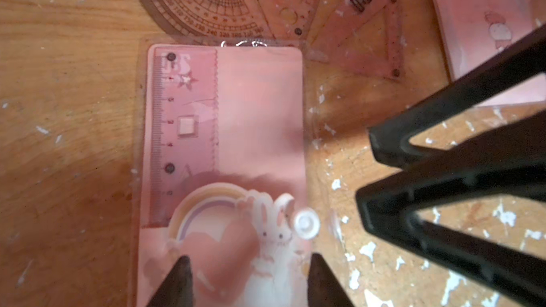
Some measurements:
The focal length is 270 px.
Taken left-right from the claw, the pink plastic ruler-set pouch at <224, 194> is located one centimetre to the left.
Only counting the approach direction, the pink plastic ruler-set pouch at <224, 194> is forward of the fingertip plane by three centimetres.
